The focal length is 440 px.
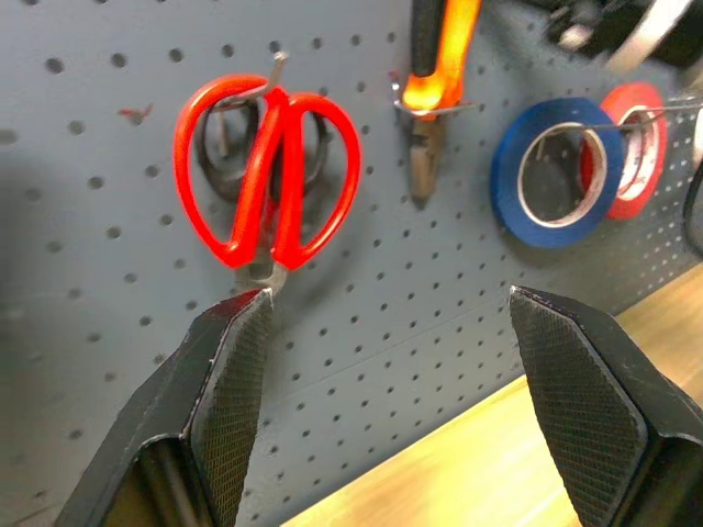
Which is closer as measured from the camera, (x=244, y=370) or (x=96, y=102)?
(x=244, y=370)

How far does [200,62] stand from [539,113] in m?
0.224

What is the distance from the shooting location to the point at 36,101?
18.4 cm

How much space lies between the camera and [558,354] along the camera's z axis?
0.270 ft

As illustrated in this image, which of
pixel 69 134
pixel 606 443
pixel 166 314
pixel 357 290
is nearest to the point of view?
pixel 606 443

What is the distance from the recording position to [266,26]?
219mm

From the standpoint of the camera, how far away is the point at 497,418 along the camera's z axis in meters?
0.374

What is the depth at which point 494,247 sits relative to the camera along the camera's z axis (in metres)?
0.355

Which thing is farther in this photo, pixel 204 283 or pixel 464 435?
pixel 464 435

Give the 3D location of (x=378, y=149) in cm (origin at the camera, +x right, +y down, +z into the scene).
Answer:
(1.7, -7.3, 27.0)

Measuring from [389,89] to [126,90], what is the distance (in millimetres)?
145

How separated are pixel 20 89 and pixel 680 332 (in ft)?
1.847

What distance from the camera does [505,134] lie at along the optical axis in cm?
30.2

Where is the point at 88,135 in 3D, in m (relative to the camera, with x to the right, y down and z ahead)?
(-0.122, -0.060, 0.197)

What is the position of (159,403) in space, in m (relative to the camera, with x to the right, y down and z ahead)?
(-0.028, 0.020, 0.064)

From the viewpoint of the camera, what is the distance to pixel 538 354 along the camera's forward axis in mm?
92

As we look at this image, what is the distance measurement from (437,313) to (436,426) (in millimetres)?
113

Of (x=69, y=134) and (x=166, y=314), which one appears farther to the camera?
(x=166, y=314)

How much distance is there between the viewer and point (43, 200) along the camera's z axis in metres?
0.196

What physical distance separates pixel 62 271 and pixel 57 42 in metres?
0.104

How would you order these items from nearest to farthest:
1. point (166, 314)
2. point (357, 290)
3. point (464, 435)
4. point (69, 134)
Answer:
1. point (69, 134)
2. point (166, 314)
3. point (357, 290)
4. point (464, 435)

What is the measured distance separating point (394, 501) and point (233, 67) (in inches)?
12.11

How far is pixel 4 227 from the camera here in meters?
0.192
